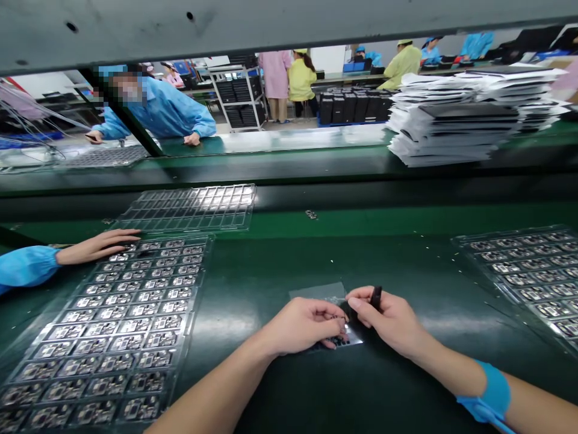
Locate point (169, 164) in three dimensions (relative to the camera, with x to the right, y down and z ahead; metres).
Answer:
(-0.597, -0.347, 0.972)

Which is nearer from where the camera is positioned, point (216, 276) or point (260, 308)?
point (260, 308)

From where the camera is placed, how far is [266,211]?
582mm

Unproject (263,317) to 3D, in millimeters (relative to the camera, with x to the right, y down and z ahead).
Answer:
(-45, 235, 336)

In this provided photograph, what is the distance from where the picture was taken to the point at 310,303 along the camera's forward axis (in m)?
0.279

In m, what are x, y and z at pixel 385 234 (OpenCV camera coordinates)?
(0.235, 0.055, 0.461)

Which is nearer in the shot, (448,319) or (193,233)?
(448,319)

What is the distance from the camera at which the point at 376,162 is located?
0.866 metres

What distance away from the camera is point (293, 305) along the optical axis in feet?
0.900

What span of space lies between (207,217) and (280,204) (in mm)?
224

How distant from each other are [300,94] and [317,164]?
10.207 feet

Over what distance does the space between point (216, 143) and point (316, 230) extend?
1165 millimetres

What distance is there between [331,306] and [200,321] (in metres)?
0.240

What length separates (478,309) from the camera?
321 mm

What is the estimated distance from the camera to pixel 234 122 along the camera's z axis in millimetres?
3071

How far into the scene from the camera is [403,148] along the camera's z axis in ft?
2.355

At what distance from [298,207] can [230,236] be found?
8.98 inches

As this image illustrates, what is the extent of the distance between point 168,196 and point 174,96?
777 millimetres

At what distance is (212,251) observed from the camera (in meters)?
0.458

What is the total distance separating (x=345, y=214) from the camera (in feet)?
1.790

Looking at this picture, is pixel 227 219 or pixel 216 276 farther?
pixel 227 219
